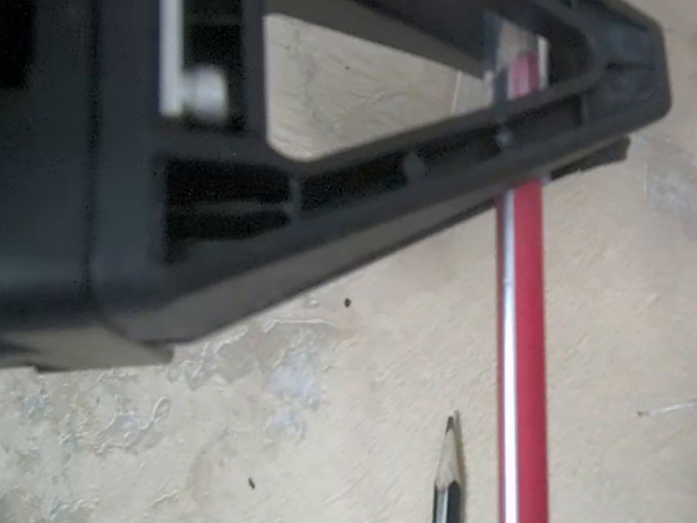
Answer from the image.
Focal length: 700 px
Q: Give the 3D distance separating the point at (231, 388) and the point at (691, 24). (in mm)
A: ~176 mm
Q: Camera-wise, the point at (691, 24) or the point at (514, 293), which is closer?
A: The point at (514, 293)
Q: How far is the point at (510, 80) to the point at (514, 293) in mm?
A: ~32 mm
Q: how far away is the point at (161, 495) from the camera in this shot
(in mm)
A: ~236 mm
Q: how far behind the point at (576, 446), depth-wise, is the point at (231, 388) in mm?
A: ~64 mm
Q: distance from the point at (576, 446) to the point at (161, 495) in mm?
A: ~130 mm
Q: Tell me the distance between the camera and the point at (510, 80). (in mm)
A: ~108 mm
